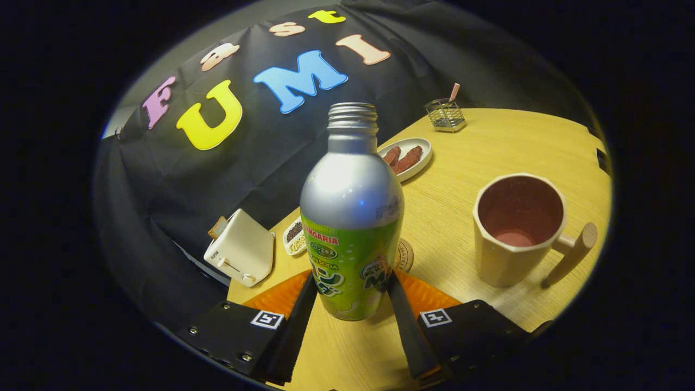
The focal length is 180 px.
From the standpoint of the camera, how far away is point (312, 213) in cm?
8.9

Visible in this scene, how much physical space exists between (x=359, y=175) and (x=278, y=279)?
371mm

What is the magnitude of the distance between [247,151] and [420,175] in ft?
1.99

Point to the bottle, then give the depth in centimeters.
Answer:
[352, 217], 8.3 centimeters

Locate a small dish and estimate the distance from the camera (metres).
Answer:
(296, 238), 0.414 metres

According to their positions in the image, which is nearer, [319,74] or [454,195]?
[454,195]

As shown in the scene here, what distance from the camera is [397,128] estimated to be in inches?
28.84

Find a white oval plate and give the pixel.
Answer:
[424,157]

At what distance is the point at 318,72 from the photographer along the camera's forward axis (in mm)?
542

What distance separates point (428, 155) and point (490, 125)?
0.846 feet

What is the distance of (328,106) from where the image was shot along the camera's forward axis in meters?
0.61

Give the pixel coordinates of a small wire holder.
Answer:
(446, 115)

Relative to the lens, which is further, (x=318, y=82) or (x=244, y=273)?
(x=318, y=82)

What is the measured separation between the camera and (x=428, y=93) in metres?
0.70

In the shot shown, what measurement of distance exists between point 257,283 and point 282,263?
0.326ft

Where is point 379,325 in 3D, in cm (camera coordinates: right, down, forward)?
(3.1, 16.8, 16.1)

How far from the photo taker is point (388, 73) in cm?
61.1

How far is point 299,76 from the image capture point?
52.6 cm

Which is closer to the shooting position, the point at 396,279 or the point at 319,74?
the point at 396,279

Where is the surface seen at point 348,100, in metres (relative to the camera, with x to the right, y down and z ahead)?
(-0.019, -0.486, 0.624)

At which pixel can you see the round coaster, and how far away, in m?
(404,255), 0.226 m

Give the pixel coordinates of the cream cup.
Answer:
(516,231)

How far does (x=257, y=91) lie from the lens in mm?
496
